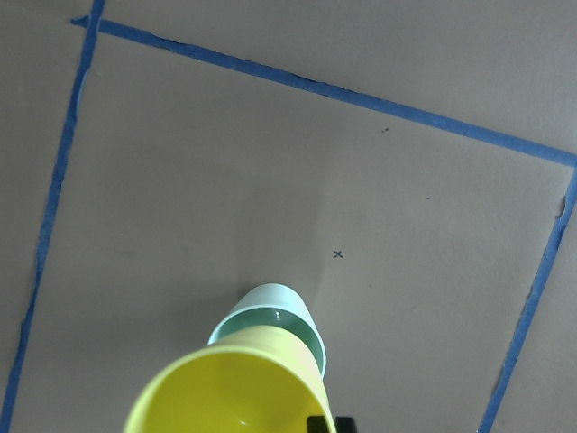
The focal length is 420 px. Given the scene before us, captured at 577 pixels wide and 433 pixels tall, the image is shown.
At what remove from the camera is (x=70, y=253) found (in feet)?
1.135

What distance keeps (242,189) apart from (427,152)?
0.151 meters

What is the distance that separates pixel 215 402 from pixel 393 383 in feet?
0.674

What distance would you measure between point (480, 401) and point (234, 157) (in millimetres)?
293

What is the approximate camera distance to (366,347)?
351mm

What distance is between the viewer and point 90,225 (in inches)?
13.51

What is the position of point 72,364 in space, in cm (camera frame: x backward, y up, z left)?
(-35.7, -12.8, 18.6)

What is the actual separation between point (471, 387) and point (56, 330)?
1.167 ft

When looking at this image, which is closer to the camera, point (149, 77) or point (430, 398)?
point (149, 77)

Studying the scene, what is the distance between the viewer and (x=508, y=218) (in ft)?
1.105

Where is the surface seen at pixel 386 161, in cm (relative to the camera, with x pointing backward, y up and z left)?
(-33.3, 4.3, -7.7)

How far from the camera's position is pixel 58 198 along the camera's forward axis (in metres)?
0.341

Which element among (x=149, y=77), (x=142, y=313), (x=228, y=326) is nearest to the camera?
(x=228, y=326)

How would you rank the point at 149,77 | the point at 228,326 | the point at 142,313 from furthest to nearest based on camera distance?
the point at 142,313 → the point at 149,77 → the point at 228,326

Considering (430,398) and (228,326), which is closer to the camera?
(228,326)

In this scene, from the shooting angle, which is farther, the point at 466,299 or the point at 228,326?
the point at 466,299

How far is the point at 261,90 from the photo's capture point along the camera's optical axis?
329 millimetres

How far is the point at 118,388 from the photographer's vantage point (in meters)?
0.358

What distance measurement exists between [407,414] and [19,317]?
13.42 inches

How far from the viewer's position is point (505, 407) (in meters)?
0.355

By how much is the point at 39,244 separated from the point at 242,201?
0.173 metres

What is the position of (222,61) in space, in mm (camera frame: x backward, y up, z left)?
(-327, 120, 53)

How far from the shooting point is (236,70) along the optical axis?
0.328m
